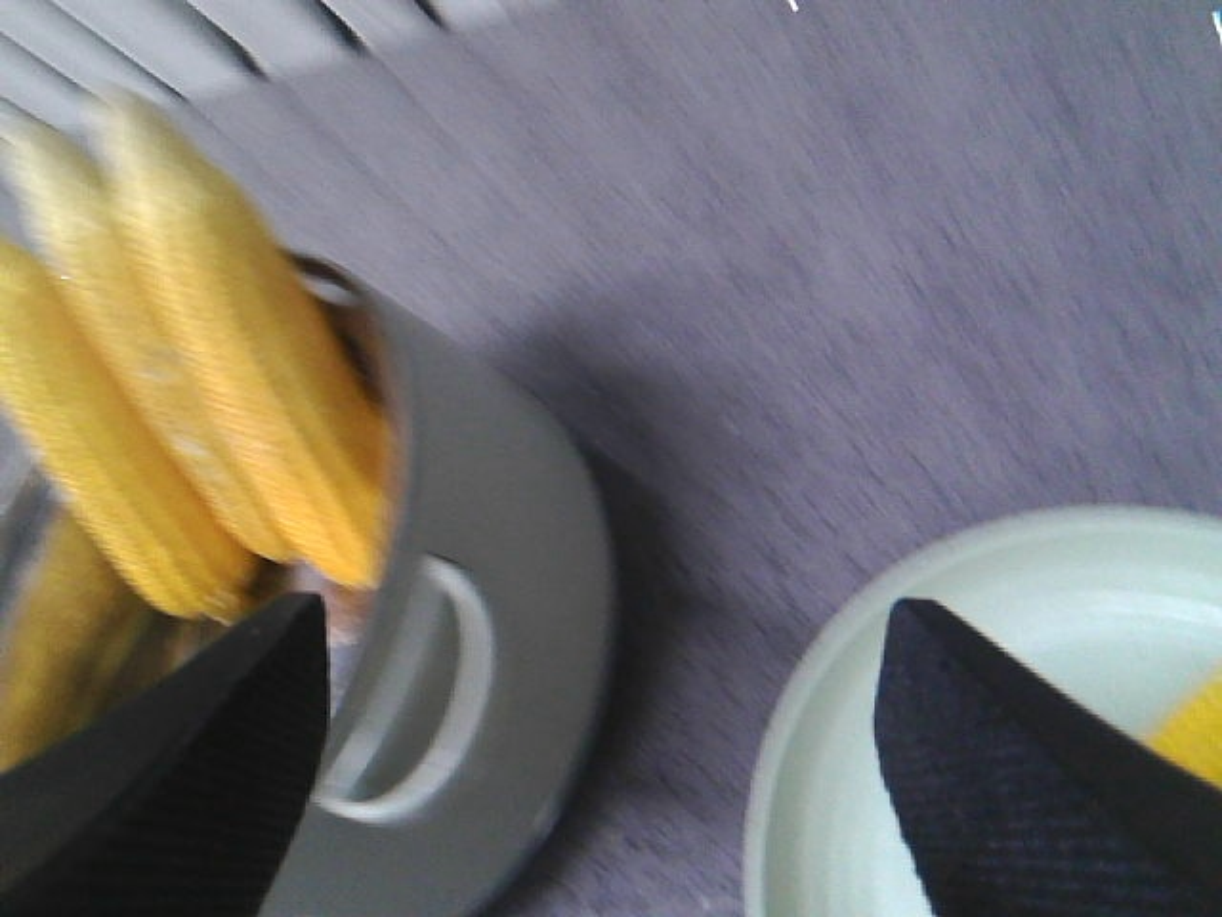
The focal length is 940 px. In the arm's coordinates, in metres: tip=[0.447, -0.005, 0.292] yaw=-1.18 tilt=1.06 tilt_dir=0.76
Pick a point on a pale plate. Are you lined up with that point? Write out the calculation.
Pale plate: pixel (1100, 597)
Going straight down, the gripper lands at: (1002, 888)
Gap right in the picture ≈ 0.048 m
Gap up in the picture ≈ 0.072 m
Picture right, in the arm's axes = (cos(yaw), sin(yaw)) = (cos(-1.18), sin(-1.18)) = (0.381, -0.925)
Picture up, in the arm's axes = (-sin(yaw), cos(yaw)) = (0.925, 0.381)
Move = gap right × picture right + gap up × picture up = 0.048 × (0.381, -0.925) + 0.072 × (0.925, 0.381) = (0.085, -0.017) m
New position = tip + move = (0.447, -0.005) + (0.085, -0.017) = (0.532, -0.022) m
Distance to move = √(0.085² + (-0.017)²) = 0.087 m
Lined up (within 0.02 m)? 0.087 ≥ 0.02, so no
